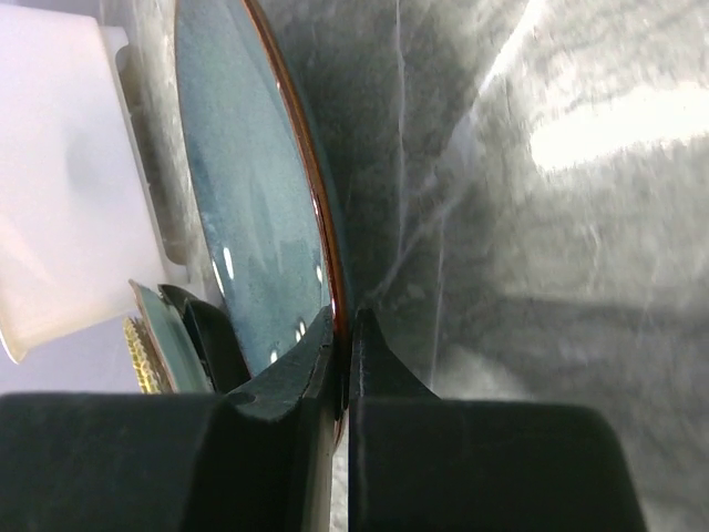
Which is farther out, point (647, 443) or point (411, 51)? point (411, 51)
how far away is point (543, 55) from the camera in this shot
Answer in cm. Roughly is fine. 10
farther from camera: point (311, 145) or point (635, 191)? point (311, 145)
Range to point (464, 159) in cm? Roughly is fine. 12
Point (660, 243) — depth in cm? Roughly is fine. 9
